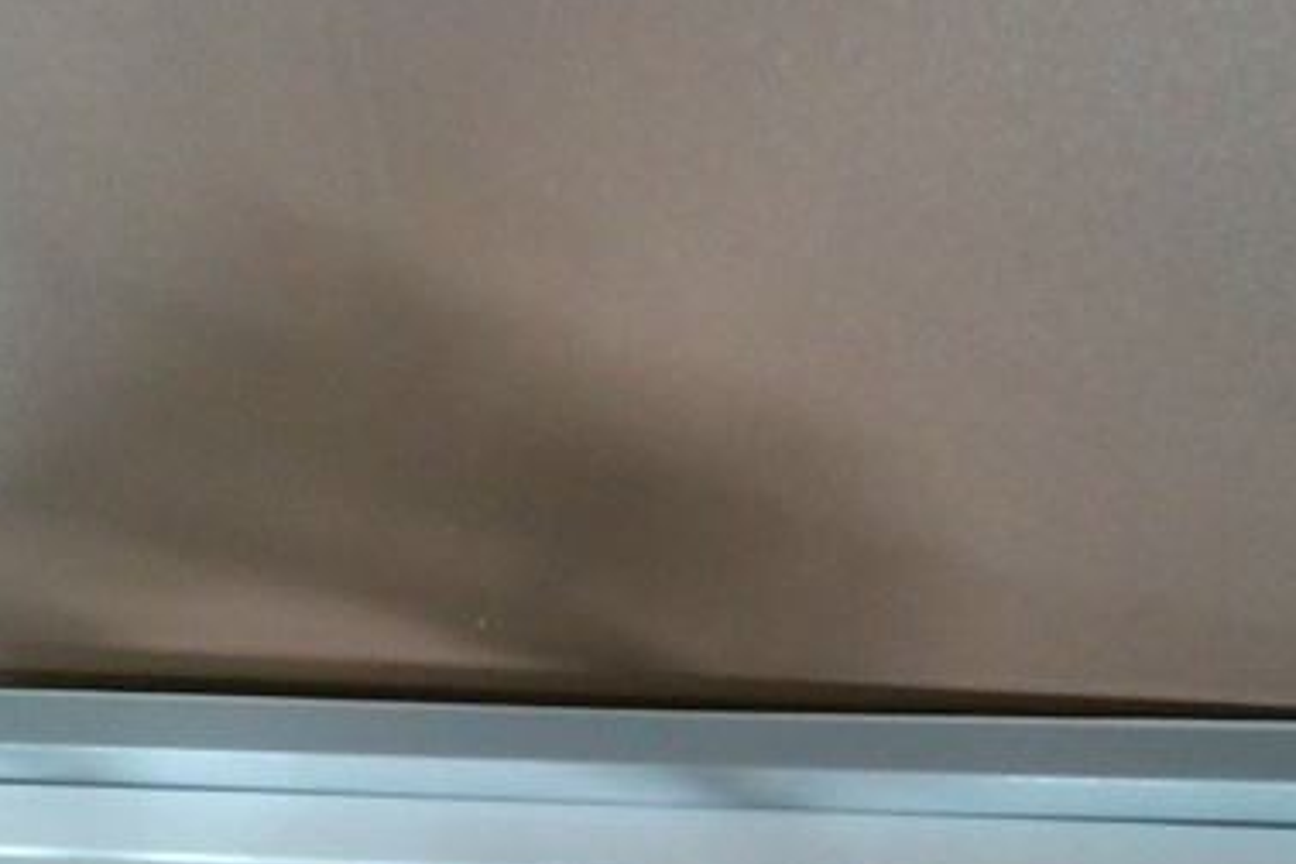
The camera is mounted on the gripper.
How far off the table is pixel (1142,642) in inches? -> 0.0 inches
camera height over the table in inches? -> 5.3 inches
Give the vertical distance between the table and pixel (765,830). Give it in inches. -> 0.9 inches
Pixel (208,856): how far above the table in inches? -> 1.2 inches
